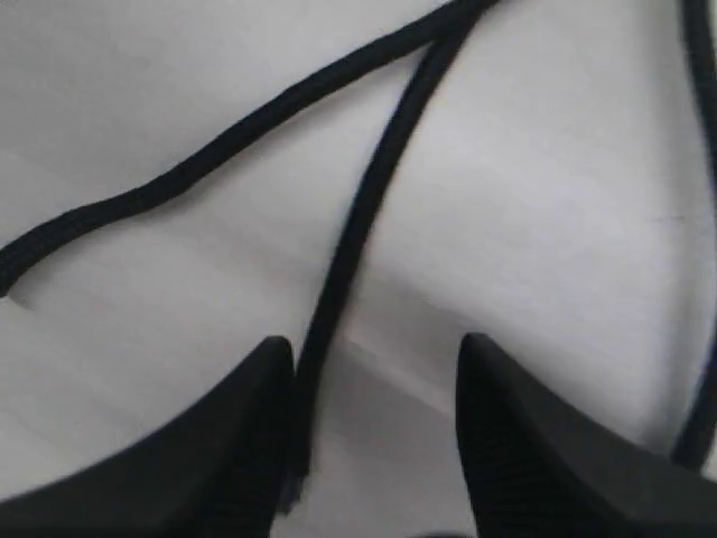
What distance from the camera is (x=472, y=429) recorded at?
0.10 m

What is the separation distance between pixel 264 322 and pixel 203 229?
0.102 ft

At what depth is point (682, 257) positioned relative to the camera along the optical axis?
5.54 inches

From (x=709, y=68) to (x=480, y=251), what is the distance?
71 mm

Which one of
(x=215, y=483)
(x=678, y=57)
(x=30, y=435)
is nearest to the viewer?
(x=215, y=483)

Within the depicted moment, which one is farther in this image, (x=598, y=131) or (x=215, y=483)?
(x=598, y=131)

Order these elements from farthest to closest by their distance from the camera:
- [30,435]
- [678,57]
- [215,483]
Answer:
1. [30,435]
2. [678,57]
3. [215,483]

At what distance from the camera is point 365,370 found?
15.1 cm

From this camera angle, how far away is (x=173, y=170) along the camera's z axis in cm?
15.2

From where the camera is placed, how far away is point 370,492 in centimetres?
15.3

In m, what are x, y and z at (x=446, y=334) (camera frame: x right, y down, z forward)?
(0.024, 0.023, 0.148)

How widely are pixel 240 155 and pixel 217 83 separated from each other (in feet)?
0.07

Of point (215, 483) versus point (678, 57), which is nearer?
point (215, 483)

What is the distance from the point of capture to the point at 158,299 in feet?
0.51

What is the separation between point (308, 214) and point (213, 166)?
2.9 cm

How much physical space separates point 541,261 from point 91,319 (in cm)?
12.6

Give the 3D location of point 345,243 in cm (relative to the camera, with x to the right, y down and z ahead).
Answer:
(-0.3, -0.1, 14.7)

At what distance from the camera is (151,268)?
0.16 metres

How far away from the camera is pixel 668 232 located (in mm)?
141

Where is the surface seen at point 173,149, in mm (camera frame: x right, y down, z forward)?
(-51, -27, 154)

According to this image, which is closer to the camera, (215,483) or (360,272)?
(215,483)

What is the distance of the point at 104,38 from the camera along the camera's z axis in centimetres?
15.4

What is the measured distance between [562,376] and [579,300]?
20mm
